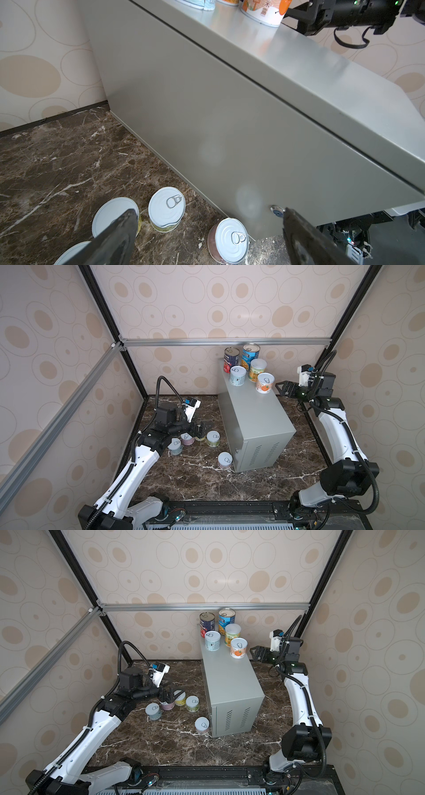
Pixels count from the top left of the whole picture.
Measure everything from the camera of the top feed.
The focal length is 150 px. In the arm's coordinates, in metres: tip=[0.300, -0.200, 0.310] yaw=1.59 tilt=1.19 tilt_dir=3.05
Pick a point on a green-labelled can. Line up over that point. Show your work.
Green-labelled can: at (166, 207)
Going straight down, the gripper lands at: (173, 254)
Gap right in the image: about -0.028 m
Gap up in the image: about 0.069 m
Image right, in the arm's axes = (cos(yaw), sin(yaw)) = (cos(1.59), sin(1.59)) = (-0.019, 1.000)
Image up, in the arm's axes = (-sin(yaw), cos(yaw)) = (-1.000, -0.019)
Move = gap right * image right + gap up * image up = -0.028 * (-0.019, 1.000) + 0.069 * (-1.000, -0.019) = (-0.068, -0.029) m
Goal = tip + move = (0.300, -0.200) + (-0.068, -0.029) = (0.232, -0.229) m
Distance to move = sqrt((-0.068)^2 + (-0.029)^2) = 0.074 m
Already lined up (within 0.02 m)? 0.074 >= 0.02, so no
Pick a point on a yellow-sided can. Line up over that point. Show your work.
Yellow-sided can: at (105, 213)
Going straight down, the gripper lands at: (173, 254)
Gap right in the image: about -0.136 m
Gap up in the image: about 0.053 m
Image right, in the arm's axes = (cos(yaw), sin(yaw)) = (cos(1.59), sin(1.59)) = (-0.019, 1.000)
Image up, in the arm's axes = (-sin(yaw), cos(yaw)) = (-1.000, -0.019)
Move = gap right * image right + gap up * image up = -0.136 * (-0.019, 1.000) + 0.053 * (-1.000, -0.019) = (-0.050, -0.137) m
Goal = tip + move = (0.300, -0.200) + (-0.050, -0.137) = (0.250, -0.337) m
Distance to move = sqrt((-0.050)^2 + (-0.137)^2) = 0.146 m
Already lined up (within 0.02 m)? 0.146 >= 0.02, so no
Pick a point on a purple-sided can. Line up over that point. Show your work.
Purple-sided can: at (231, 239)
Going straight down, the gripper lands at: (173, 254)
Gap right in the image: about 0.112 m
Gap up in the image: about 0.021 m
Image right, in the arm's axes = (cos(yaw), sin(yaw)) = (cos(1.59), sin(1.59)) = (-0.019, 1.000)
Image up, in the arm's axes = (-sin(yaw), cos(yaw)) = (-1.000, -0.019)
Move = gap right * image right + gap up * image up = 0.112 * (-0.019, 1.000) + 0.021 * (-1.000, -0.019) = (-0.023, 0.112) m
Goal = tip + move = (0.300, -0.200) + (-0.023, 0.112) = (0.277, -0.088) m
Distance to move = sqrt((-0.023)^2 + 0.112^2) = 0.114 m
Already lined up (within 0.02 m)? 0.114 >= 0.02, so no
